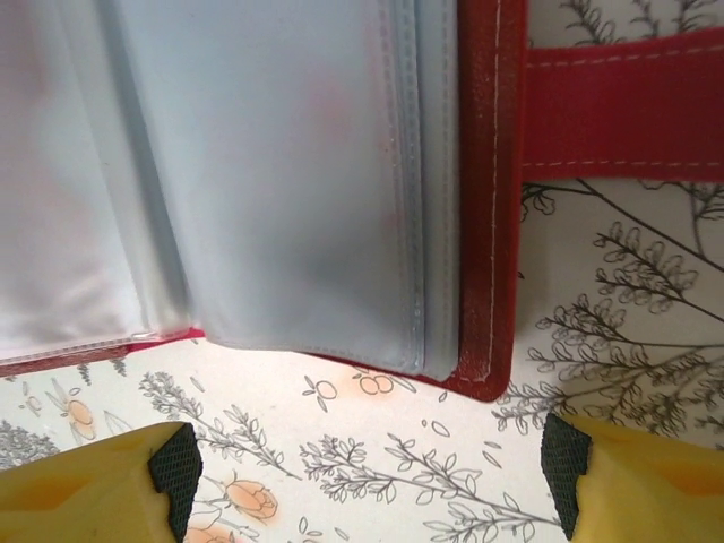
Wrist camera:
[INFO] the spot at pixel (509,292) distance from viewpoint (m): 0.080
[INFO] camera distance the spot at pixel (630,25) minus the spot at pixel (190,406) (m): -0.069
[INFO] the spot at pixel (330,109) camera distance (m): 0.079
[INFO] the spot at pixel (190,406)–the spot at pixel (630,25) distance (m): 0.145
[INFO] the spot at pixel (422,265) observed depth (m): 0.085
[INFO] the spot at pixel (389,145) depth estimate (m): 0.078
